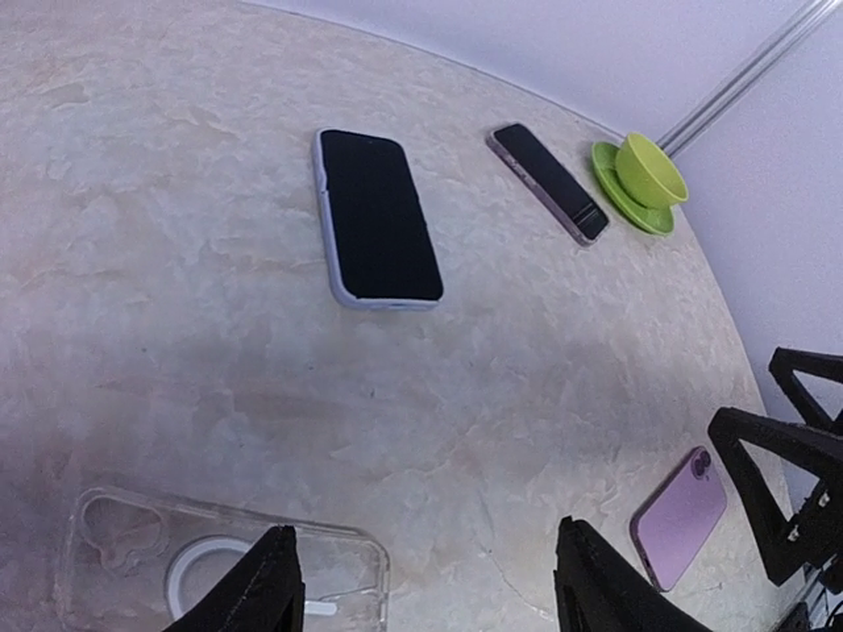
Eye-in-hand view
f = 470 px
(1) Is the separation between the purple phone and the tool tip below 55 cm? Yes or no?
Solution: yes
